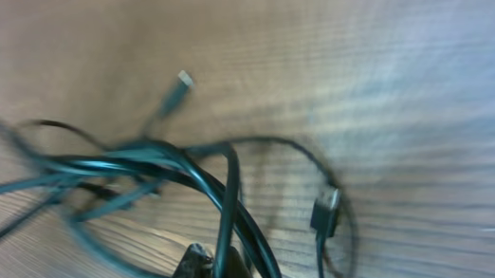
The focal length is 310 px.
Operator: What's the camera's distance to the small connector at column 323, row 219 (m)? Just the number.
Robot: 0.186
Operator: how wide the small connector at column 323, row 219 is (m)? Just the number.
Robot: 0.015
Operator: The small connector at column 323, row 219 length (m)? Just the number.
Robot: 0.029
